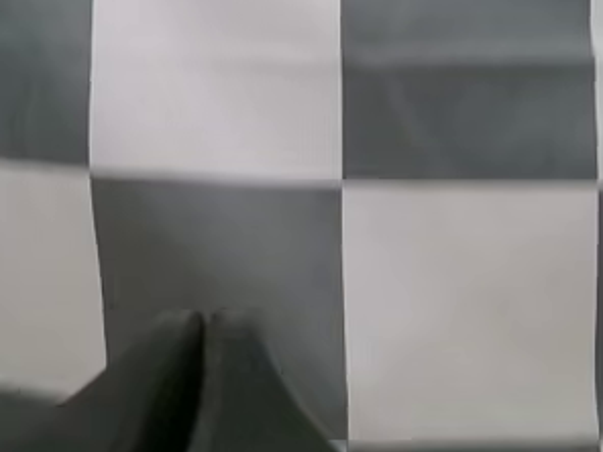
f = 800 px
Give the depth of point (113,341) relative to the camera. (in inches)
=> Roughly 20.6 in from the viewpoint.
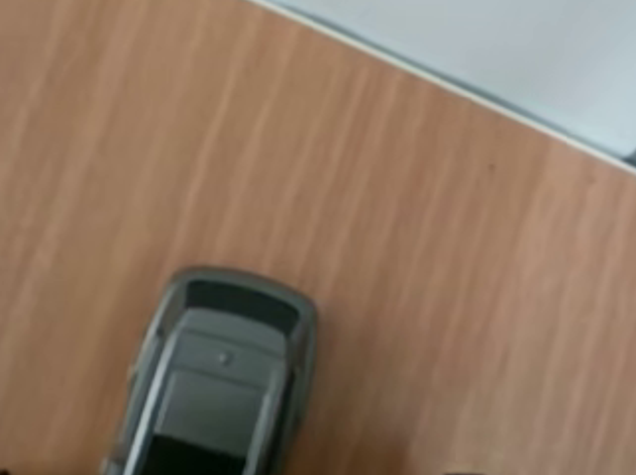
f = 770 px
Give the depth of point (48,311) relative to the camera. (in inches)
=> Roughly 5.0 in from the viewpoint.
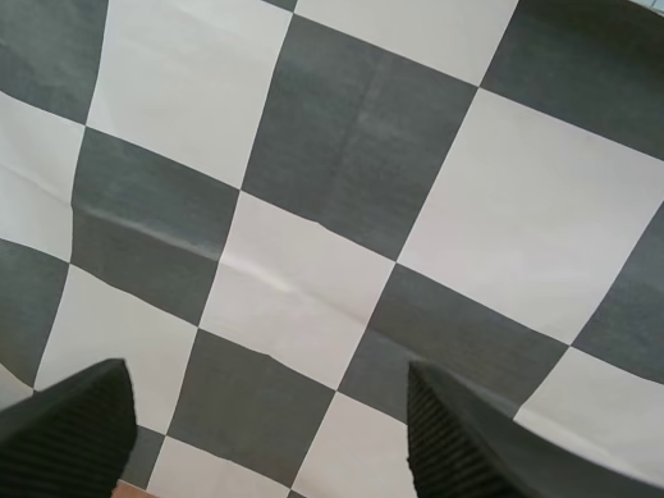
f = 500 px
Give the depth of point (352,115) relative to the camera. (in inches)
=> Roughly 15.9 in from the viewpoint.
